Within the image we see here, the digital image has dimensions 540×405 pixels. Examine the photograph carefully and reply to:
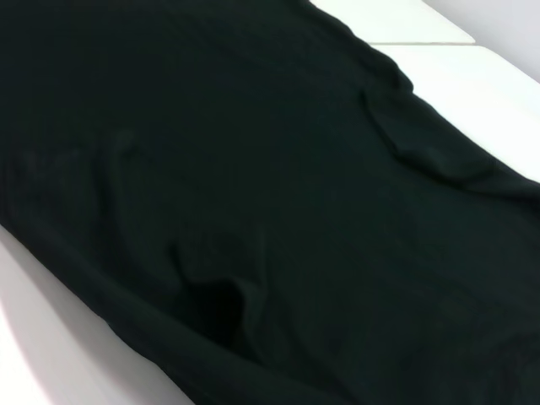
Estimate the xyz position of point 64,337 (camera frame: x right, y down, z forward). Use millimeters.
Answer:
(-87, 58, 227)

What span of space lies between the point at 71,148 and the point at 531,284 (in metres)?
0.34

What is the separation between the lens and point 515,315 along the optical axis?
1.179ft

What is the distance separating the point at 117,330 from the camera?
0.24 metres

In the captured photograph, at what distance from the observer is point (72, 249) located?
0.832ft

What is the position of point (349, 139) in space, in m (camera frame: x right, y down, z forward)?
(0.075, -0.058, 0.453)

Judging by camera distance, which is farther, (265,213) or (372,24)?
(372,24)

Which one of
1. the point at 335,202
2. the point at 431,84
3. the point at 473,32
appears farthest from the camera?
the point at 473,32

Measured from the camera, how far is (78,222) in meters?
0.27

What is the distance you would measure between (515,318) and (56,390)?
29.5 cm

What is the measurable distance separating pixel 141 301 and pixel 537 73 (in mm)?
885

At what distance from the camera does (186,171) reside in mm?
332

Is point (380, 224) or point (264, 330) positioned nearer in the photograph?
point (264, 330)

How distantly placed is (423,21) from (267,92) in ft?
1.73

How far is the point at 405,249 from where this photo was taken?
0.37 meters

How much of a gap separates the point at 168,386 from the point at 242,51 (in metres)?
0.36

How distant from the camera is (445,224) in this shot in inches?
16.27

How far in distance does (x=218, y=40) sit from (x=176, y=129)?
0.17 m

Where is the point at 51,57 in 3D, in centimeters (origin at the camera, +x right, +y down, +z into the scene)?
(-15.0, -10.5, 36.7)

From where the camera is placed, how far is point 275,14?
23.99 inches

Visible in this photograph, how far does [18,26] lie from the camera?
38.1 cm

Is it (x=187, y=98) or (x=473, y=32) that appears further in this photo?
(x=473, y=32)

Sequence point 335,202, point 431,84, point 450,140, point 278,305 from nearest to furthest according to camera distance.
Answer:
1. point 278,305
2. point 335,202
3. point 450,140
4. point 431,84
